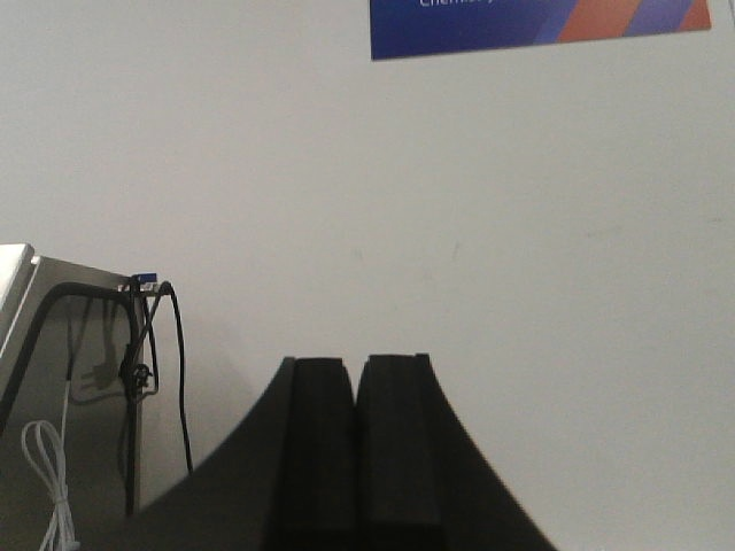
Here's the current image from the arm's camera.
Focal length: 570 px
What's the depth of the point at [140, 106] in this frame, in cm?
From where the picture was taken, the point at [140, 106] is about 107.5 centimetres away.
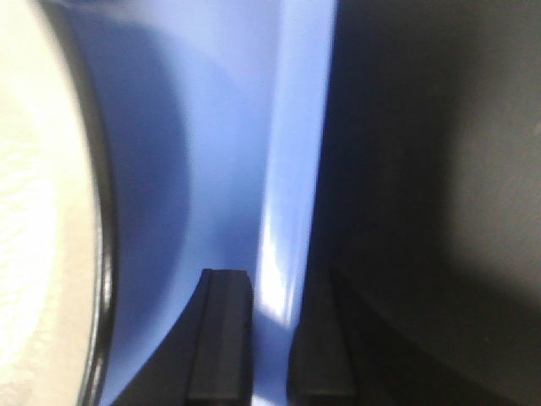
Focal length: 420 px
What's the depth of the point at [376, 135] in this frame, in cm?
From where the picture was taken, the point at [376, 135] is about 12.8 centimetres away.
